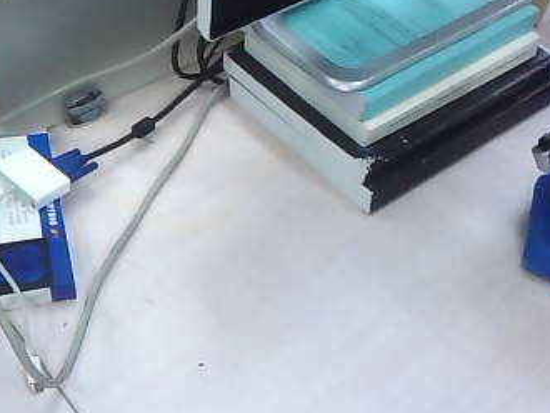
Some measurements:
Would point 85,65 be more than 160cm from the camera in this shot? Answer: no
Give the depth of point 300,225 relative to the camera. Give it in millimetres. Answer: about 704mm
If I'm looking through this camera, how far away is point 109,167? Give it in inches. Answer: about 28.8in
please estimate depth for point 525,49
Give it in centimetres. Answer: about 81.6cm
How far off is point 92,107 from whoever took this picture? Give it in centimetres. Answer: about 76.5cm
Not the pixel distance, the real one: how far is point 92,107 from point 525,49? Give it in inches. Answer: about 17.8in
